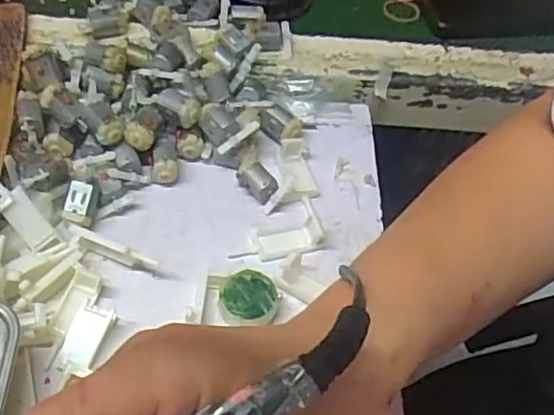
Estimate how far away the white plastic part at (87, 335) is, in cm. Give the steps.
Endpoints: (95, 305), (63, 371)
Physical span ≈ 4.0 cm
Span in pixels = √((95 − 63)² + (371 − 305)²) = 73 px
Focal length ≈ 610 px
Depth = focal length × physical span ÷ span in pixels = 610 × 4.0 ÷ 73 = 33.4 cm
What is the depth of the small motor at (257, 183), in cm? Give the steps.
Endpoints: (241, 165), (272, 195)
Physical span ≈ 2.8 cm
Span in pixels = √((272 − 241)² + (195 − 165)²) = 43 px
Depth = focal length × physical span ÷ span in pixels = 610 × 2.8 ÷ 43 = 39.7 cm
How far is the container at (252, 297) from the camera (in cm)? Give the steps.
Endpoints: (218, 297), (279, 297)
Physical span ≈ 3.5 cm
Span in pixels = 279 − 218 = 61 px
Depth = focal length × physical span ÷ span in pixels = 610 × 3.5 ÷ 61 = 35.0 cm
